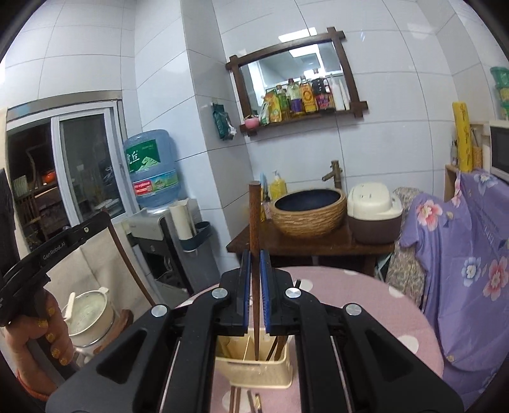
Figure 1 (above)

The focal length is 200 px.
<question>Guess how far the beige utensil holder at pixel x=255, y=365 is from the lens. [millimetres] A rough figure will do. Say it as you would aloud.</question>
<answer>Two hundred twenty-seven millimetres</answer>
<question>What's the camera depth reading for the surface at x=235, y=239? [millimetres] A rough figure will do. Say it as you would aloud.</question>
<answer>One thousand thirty-six millimetres</answer>
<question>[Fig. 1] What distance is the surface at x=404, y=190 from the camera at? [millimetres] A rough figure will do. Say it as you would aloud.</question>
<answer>Eight hundred twenty-six millimetres</answer>
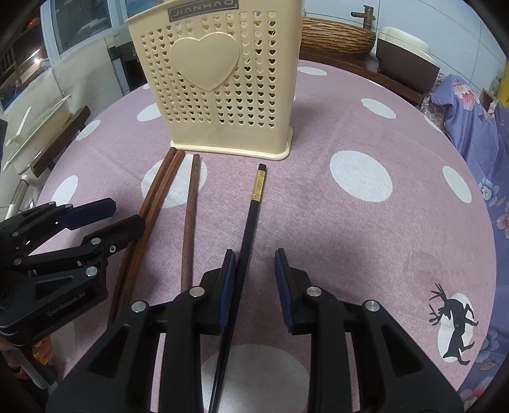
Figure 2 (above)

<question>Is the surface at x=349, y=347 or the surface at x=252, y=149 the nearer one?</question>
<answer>The surface at x=349, y=347</answer>
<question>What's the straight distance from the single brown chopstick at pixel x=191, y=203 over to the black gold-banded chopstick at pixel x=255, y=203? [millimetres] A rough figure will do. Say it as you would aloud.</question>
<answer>Fifty-two millimetres</answer>
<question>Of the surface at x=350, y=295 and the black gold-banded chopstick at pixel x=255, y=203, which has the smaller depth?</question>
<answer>The surface at x=350, y=295</answer>
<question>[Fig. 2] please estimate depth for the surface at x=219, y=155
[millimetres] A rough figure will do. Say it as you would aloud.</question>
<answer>One hundred ninety millimetres</answer>
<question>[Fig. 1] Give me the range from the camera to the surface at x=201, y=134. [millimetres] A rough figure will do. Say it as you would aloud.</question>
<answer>Eight hundred eighty-five millimetres</answer>
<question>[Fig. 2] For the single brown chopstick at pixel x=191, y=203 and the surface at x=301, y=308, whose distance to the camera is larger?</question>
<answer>The single brown chopstick at pixel x=191, y=203</answer>
